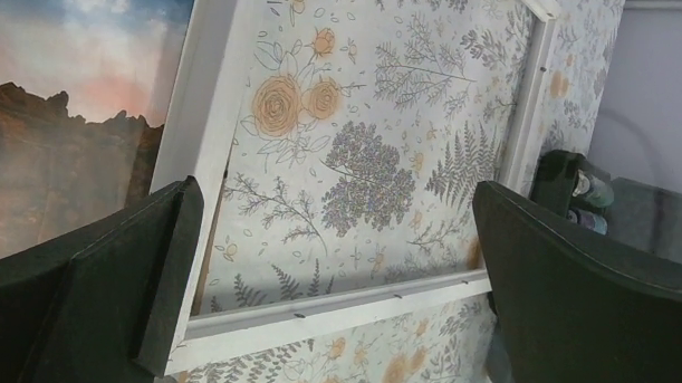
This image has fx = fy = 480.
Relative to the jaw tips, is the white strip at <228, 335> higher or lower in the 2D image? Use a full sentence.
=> The white strip at <228, 335> is lower in the 2D image.
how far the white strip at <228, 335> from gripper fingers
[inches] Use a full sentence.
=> The gap from the gripper tips to the white strip at <228, 335> is around 6.6 inches.
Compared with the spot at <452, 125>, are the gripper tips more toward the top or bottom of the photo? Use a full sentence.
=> The gripper tips are closer to the bottom edge than the spot at <452, 125>.
